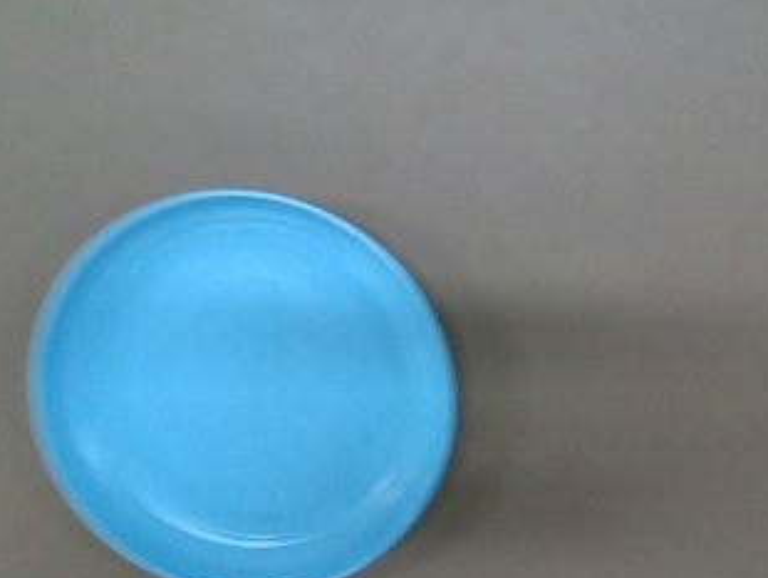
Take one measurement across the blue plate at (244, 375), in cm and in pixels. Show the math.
True size: about 20.0 cm
Edge pixels: (28, 393), (454, 393)
Apparent size = 454 - 28 = 426 px
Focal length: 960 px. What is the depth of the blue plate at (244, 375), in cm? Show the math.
Depth = focal length * true size / apparent size = 960 * 20.0 / 426 = 45.1 cm
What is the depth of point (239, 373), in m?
0.469
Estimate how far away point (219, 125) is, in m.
0.449
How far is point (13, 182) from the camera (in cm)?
45.4
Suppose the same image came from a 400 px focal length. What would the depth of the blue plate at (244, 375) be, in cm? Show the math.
Depth = focal length * true size / apparent size = 400 * 20.0 / 426 = 18.8 cm
